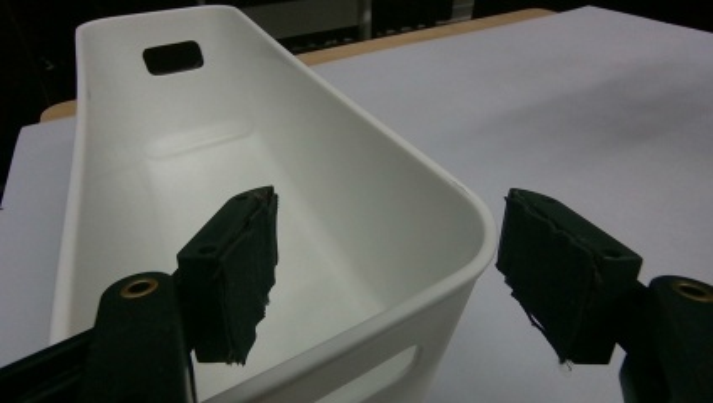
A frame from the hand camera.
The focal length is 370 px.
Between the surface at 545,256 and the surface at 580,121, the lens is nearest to the surface at 545,256.
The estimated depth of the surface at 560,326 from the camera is 3.0 inches.
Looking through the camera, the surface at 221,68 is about 11.2 inches away.
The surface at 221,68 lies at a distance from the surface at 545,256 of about 10.9 inches.
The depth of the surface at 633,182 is 10.1 inches.
